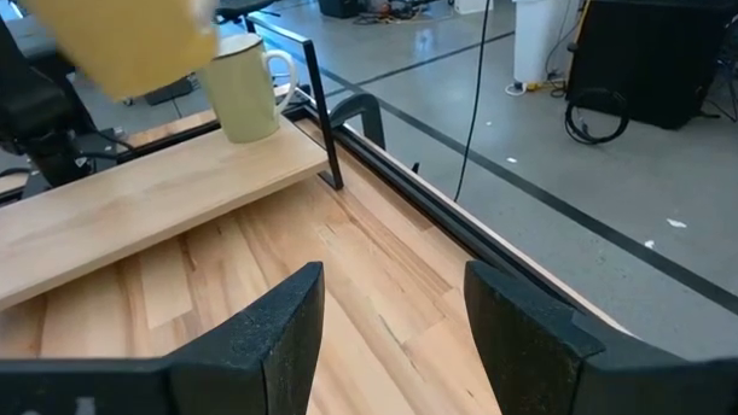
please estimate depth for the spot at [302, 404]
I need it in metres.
It's 0.083 metres away.
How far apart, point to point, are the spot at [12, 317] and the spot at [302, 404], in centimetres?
Straight line: 46.7 centimetres.
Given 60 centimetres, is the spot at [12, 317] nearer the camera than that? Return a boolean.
true
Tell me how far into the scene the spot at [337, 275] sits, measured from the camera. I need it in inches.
Roughly 15.0 inches.
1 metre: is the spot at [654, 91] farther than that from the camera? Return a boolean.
true
